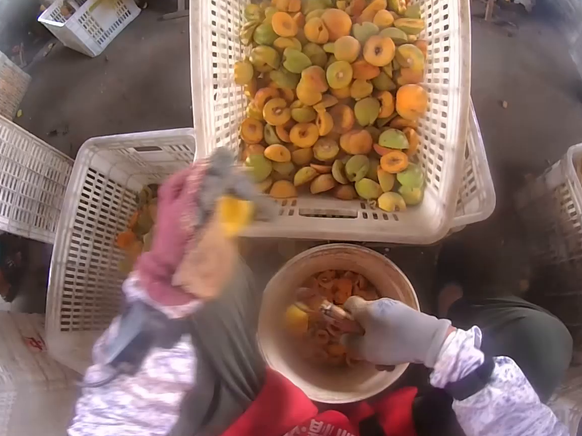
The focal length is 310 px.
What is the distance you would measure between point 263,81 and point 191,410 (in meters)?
0.55

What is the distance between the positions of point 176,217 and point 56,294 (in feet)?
1.80

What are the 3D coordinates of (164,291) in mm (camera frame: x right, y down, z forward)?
(-107, 62, 243)

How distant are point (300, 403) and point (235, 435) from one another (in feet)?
0.36

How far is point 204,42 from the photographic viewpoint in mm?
348

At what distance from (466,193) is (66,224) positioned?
2.780ft

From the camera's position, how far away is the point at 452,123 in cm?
35.3

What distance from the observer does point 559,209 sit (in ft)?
1.64

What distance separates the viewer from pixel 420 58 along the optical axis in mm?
399

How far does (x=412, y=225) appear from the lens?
0.43 metres

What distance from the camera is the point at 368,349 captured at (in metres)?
0.30

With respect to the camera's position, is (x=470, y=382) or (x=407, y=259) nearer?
(x=470, y=382)

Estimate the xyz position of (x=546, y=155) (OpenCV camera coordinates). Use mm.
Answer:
(841, -214, 750)

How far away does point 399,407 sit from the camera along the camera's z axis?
0.36 metres

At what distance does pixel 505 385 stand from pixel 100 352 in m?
0.39

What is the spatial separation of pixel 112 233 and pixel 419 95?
0.78m

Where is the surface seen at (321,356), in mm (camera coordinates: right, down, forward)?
(74, 331, 689)

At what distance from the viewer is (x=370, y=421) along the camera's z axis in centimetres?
34.7

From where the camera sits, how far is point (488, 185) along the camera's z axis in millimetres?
444
